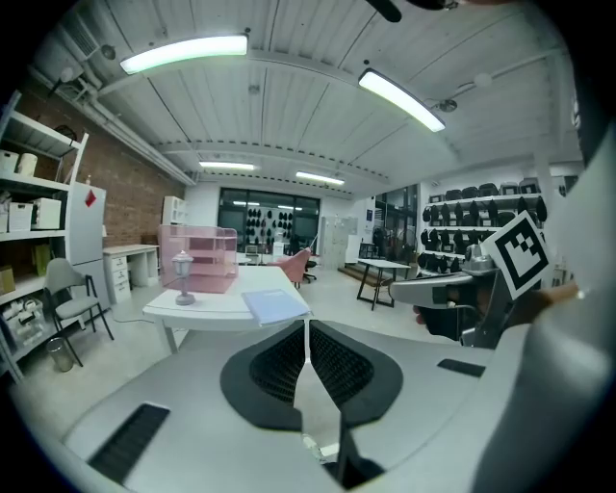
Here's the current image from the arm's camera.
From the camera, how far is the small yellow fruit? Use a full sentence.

There isn't a small yellow fruit in this view.

Which is the more faraway one, the point at <246, 207> or the organizer near <199, 257>? Use a full sentence.

Ranking the point at <246, 207> and the organizer near <199, 257> by depth, the farther comes out as the point at <246, 207>.

